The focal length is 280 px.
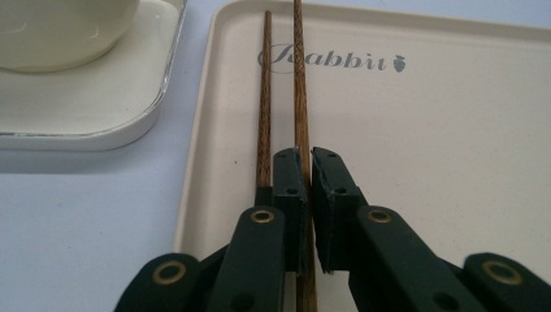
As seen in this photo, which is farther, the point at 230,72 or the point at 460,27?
the point at 460,27

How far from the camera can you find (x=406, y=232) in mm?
65

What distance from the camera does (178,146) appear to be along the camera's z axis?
132mm

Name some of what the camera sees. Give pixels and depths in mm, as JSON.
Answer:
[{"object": "cream square plate", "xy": [98, 109], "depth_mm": 136}, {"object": "beige rabbit-print tray", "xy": [421, 148], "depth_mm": 148}]

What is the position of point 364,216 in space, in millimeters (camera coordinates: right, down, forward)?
(22, 15, 71)

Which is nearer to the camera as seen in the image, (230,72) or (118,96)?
(118,96)

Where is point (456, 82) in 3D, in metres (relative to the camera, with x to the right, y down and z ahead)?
(0.121, -0.049, 0.188)

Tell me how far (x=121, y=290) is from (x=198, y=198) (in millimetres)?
40

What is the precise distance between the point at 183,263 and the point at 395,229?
4.8cm

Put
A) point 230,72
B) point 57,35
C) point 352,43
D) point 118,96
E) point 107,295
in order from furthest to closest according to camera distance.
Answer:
1. point 352,43
2. point 230,72
3. point 118,96
4. point 57,35
5. point 107,295

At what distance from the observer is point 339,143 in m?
0.143

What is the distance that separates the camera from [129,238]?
104 millimetres

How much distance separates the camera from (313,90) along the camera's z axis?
164mm

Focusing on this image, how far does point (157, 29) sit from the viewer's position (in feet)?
0.592

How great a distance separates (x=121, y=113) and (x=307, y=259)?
0.364 ft

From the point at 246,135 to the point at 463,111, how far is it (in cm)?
13.4

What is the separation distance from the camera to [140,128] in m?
0.123

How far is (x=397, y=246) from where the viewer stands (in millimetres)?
60
